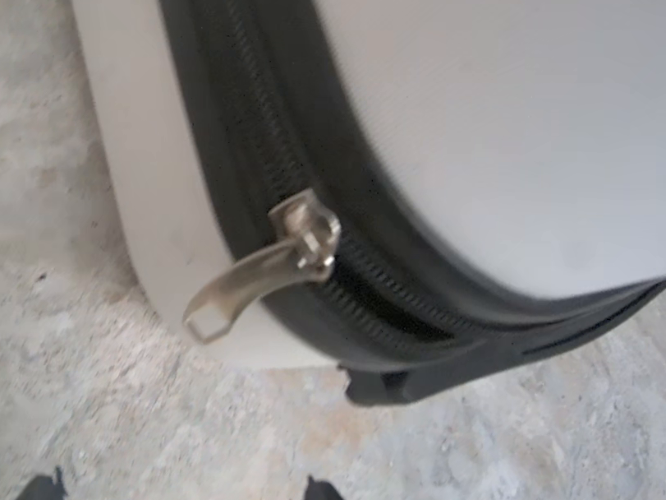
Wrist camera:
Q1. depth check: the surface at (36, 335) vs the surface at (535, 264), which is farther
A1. surface at (36, 335)

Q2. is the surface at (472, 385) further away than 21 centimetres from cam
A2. yes

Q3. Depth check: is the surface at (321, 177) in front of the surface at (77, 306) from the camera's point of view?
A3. yes

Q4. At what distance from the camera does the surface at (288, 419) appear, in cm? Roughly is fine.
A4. 23

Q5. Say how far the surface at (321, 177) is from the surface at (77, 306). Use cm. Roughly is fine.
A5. 12

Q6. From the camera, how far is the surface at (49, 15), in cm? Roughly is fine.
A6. 20

